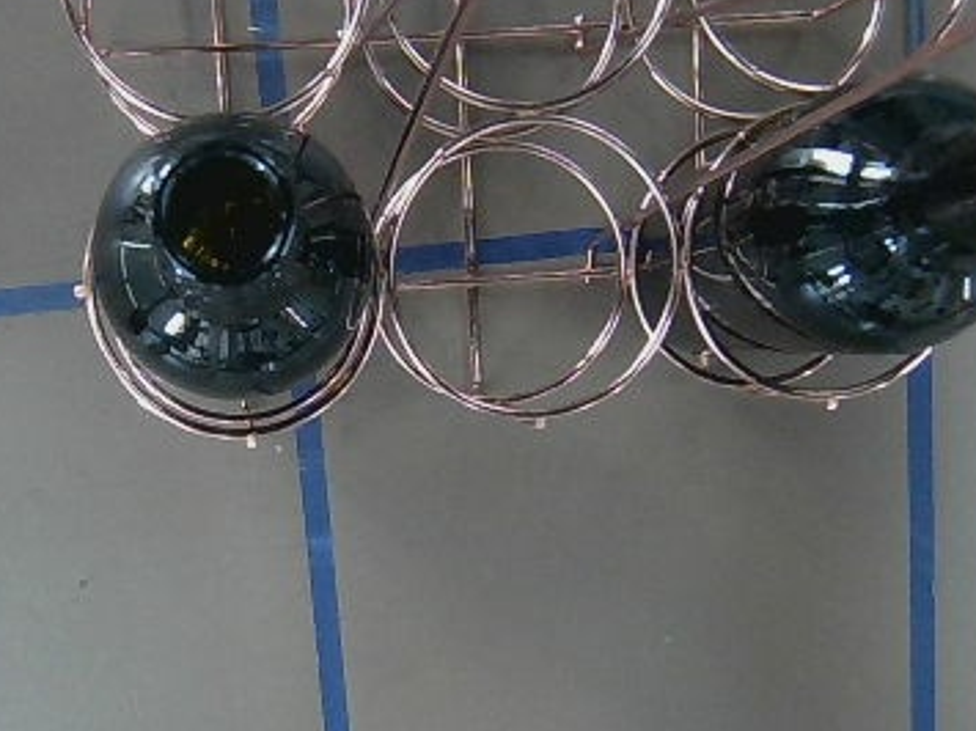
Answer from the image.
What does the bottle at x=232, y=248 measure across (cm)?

Around 7.0 cm, I'd say.

